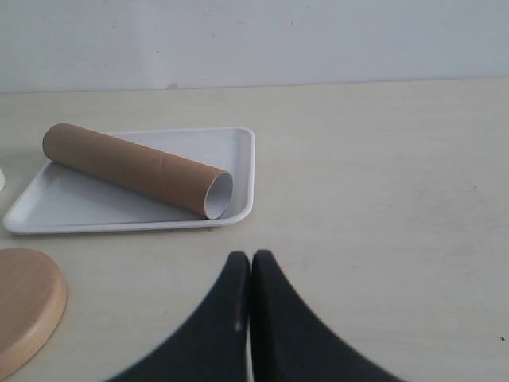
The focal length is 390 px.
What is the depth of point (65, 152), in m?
0.466
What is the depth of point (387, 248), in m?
0.352
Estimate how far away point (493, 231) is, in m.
0.357
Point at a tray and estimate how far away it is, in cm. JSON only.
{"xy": [64, 200], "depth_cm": 44.9}
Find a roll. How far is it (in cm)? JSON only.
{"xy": [170, 178], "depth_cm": 38.8}
